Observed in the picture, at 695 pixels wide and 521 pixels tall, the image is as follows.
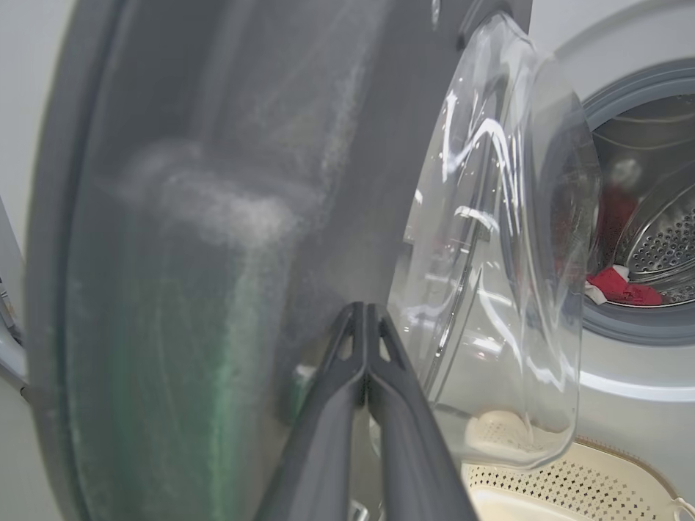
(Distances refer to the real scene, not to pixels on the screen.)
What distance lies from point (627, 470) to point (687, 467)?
0.256 ft

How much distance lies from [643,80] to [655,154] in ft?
1.230

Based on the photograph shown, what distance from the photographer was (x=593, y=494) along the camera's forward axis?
1.572 ft

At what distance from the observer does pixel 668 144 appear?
59.1cm

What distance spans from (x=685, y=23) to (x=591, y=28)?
8.1cm

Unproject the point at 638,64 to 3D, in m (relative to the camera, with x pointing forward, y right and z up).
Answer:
(0.342, 0.295, 0.200)

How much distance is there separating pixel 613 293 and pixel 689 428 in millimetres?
195

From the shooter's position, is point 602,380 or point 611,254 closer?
point 602,380

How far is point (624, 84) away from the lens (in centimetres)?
35.4

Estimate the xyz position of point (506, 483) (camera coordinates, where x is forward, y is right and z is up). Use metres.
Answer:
(0.527, 0.253, -0.357)

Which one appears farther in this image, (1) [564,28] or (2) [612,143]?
(2) [612,143]

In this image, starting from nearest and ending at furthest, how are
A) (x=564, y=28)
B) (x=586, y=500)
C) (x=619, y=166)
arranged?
(x=564, y=28), (x=586, y=500), (x=619, y=166)

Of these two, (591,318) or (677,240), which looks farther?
(677,240)

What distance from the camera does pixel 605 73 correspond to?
0.359 metres

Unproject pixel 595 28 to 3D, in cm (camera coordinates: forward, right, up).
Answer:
(34.3, 24.8, 23.4)

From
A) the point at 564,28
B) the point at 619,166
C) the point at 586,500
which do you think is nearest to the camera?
the point at 564,28

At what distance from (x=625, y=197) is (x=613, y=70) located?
0.418m

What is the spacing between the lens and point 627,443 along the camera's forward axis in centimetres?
45.8

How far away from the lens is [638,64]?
34.2 cm

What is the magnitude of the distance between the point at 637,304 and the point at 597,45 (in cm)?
34.4

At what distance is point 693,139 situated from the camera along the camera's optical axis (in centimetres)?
56.5

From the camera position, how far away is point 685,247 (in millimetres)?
642

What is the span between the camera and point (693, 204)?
60.9 centimetres
